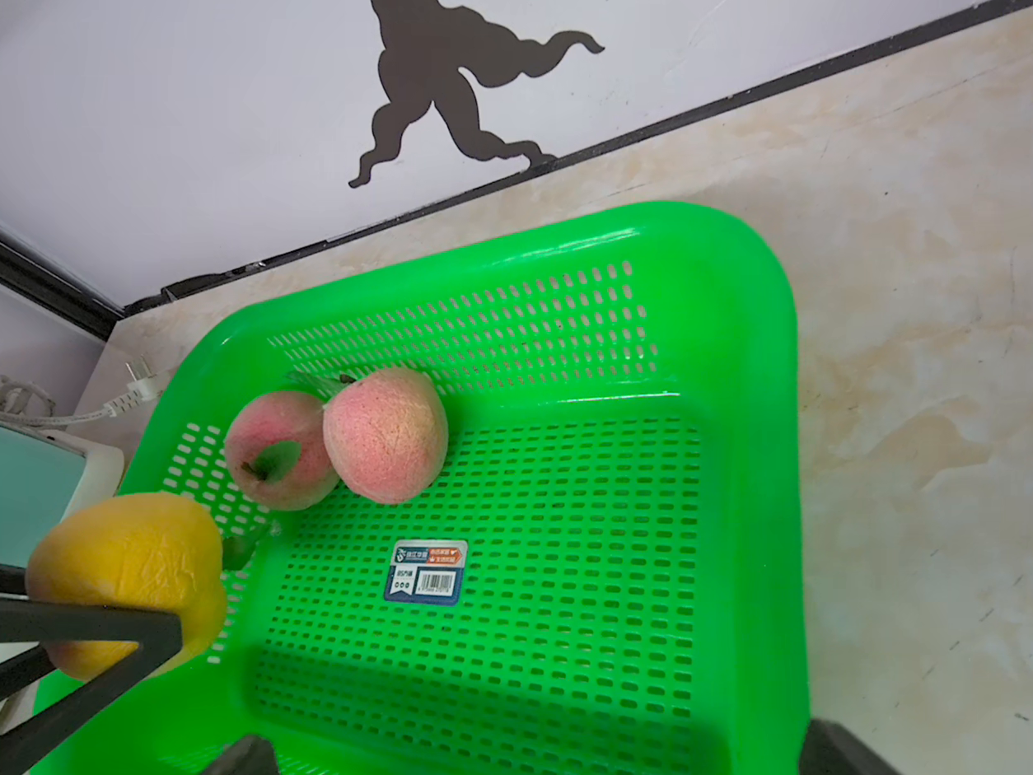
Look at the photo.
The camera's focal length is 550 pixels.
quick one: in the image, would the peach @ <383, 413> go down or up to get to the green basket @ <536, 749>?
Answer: down
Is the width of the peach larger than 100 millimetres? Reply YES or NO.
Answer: NO.
